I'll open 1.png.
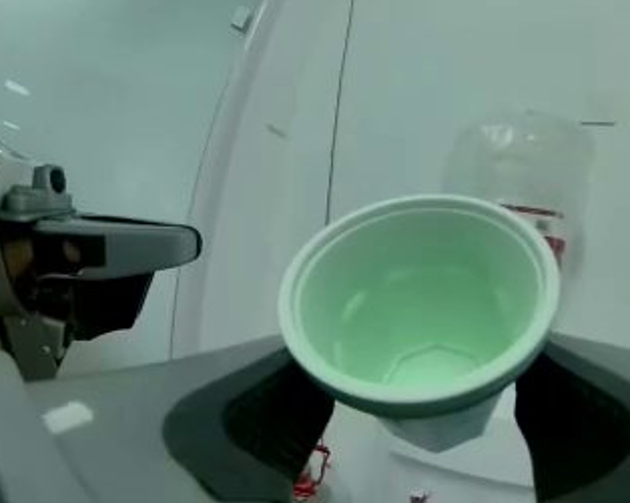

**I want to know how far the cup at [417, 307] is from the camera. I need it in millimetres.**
About 112mm.

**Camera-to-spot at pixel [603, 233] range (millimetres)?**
About 473mm.

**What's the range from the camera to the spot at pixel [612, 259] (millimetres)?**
About 459mm.

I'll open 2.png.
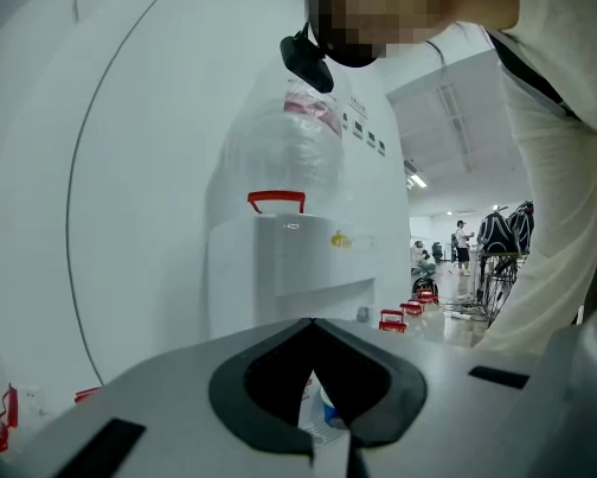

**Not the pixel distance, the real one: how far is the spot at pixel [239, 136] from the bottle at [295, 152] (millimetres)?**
About 143mm.

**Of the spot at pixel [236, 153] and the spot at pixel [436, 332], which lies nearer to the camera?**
The spot at pixel [236, 153].

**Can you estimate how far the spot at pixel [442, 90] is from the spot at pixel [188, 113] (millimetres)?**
About 3802mm.

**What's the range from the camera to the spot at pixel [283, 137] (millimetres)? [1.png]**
About 1089mm.

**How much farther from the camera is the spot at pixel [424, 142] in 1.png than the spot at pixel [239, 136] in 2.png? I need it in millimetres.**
402mm.

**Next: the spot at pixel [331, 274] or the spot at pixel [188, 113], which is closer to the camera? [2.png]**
The spot at pixel [331, 274].

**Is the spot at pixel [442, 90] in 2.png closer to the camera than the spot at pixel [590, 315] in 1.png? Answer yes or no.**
No.

